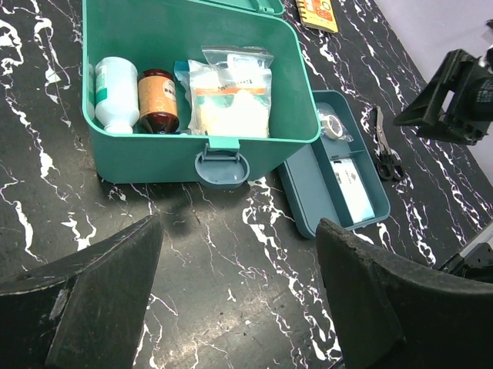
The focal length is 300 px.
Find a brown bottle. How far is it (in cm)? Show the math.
Pixel: (156, 84)
Endpoints: (139, 101), (176, 100)
Size in the image = sqrt((176 - 139)^2 + (101 - 100)^2) = 37 px
Physical size ≈ 4.0 cm
Depth = focal length * physical size / size in the image = 300 * 4.0 / 37 = 32.4 cm
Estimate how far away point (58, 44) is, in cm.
36.0
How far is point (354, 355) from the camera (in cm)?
9.8
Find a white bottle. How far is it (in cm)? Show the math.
Pixel: (117, 98)
Endpoints: (96, 95), (137, 95)
Size in the image = 137 - 96 = 41 px
Physical size ≈ 4.2 cm
Depth = focal length * physical size / size in the image = 300 * 4.2 / 41 = 30.7 cm
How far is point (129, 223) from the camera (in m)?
0.32
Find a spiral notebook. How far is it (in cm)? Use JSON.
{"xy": [316, 11], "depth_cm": 55.5}
